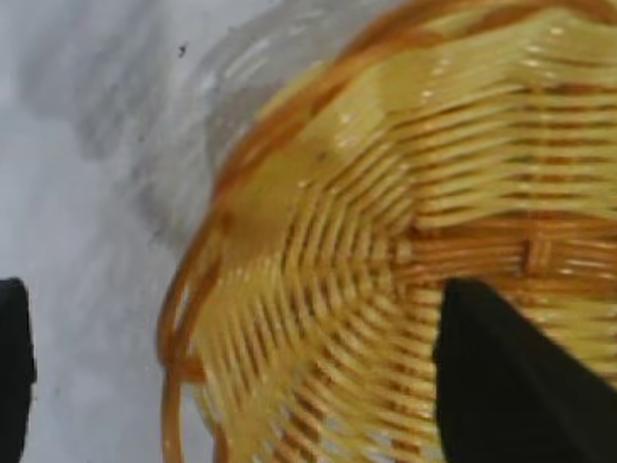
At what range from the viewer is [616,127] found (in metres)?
0.154

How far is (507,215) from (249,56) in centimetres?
5.5

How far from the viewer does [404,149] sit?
0.151m

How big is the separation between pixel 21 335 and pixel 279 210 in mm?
48

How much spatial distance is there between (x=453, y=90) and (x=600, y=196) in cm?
3.9

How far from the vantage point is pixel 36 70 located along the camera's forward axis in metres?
0.156

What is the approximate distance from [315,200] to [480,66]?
0.115ft

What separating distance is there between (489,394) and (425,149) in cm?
5.4

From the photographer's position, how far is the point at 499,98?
0.147 meters

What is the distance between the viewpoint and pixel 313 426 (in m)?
0.162

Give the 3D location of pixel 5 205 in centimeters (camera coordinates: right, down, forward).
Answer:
(-5.8, -0.5, 16.5)

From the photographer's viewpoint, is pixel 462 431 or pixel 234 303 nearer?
pixel 462 431

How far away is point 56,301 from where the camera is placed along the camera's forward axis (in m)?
0.174

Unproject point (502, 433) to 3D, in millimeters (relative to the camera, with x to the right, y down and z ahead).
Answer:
(22, 23, 105)

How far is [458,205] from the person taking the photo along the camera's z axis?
0.159 m

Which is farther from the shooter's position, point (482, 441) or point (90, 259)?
point (90, 259)

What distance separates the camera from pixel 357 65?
12.4cm

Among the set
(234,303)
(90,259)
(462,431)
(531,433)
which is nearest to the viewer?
(531,433)

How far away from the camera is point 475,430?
0.373 ft

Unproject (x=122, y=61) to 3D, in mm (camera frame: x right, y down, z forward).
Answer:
(-34, -31, 157)

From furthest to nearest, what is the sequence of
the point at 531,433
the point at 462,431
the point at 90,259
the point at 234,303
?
the point at 90,259 > the point at 234,303 > the point at 462,431 > the point at 531,433

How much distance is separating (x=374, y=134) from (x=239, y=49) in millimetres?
31
